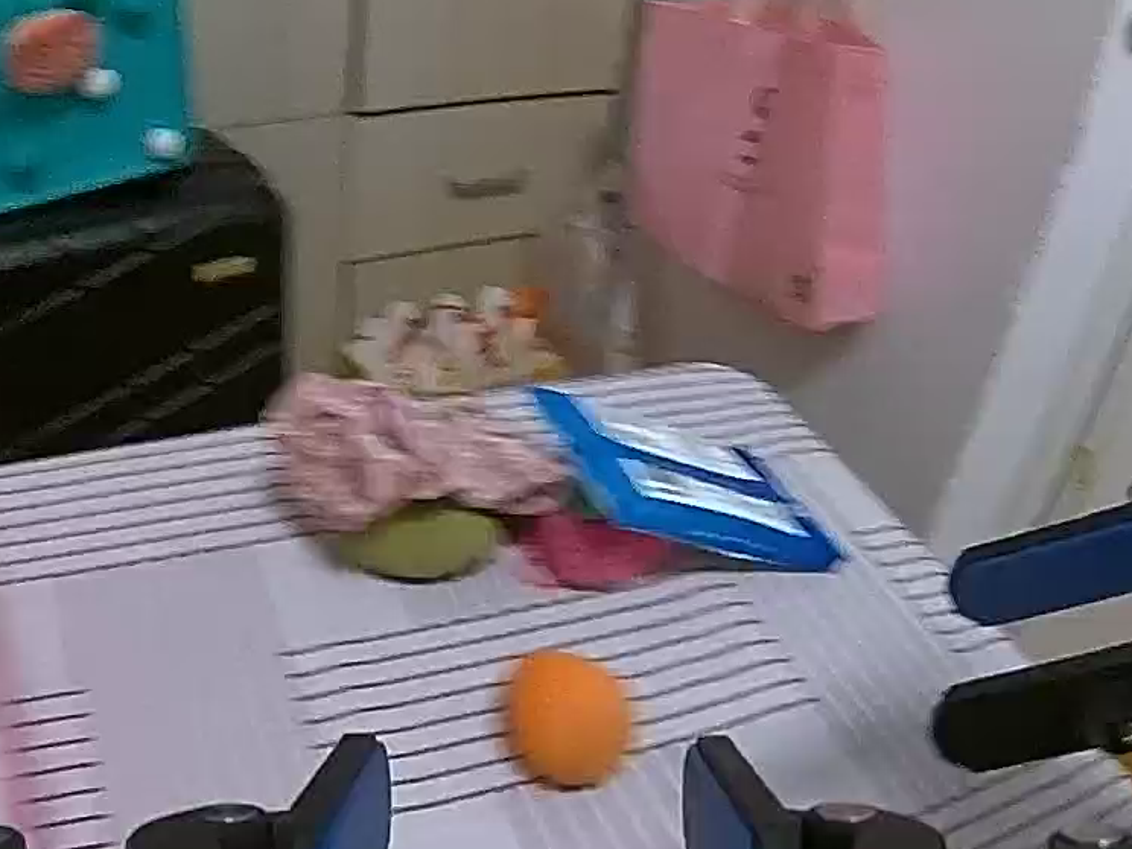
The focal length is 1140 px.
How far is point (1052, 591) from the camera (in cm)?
21.7
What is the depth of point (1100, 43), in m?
0.724
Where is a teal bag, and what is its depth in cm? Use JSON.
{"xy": [6, 75], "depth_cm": 79.3}
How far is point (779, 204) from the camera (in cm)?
100.5
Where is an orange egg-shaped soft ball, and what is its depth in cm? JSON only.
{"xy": [565, 708], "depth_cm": 35.9}
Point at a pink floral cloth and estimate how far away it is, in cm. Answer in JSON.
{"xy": [361, 454], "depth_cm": 38.8}
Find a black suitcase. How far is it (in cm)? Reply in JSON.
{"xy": [116, 315], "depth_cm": 94.6}
